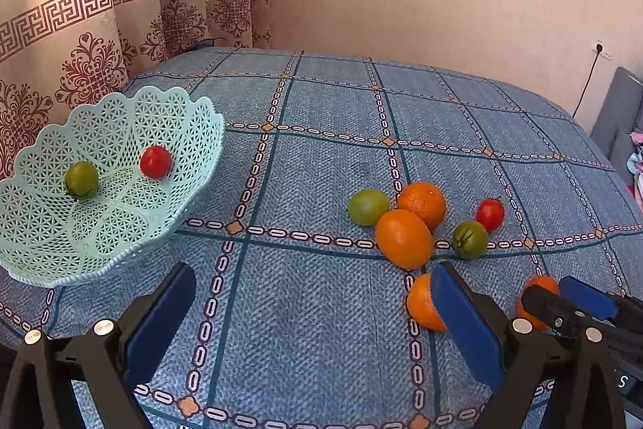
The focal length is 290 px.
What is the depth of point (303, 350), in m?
0.150
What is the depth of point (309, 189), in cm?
24.2
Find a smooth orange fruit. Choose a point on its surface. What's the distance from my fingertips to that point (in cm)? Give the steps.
Where the fingertips would meet: at (310, 260), depth ≈ 13.1 cm
Smooth orange fruit: at (402, 235), depth ≈ 18.1 cm
Forward = object depth − fingertip depth = 18.1 − 13.1 = 5.0 cm
Right of the fingertips ≈ 5.9 cm
Down from the fingertips ≈ -0.1 cm
Distance = √(forward² + right² + down²) = √(5.0² + 5.9² + (-0.1)²) = 7.7 cm
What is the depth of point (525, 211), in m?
0.238
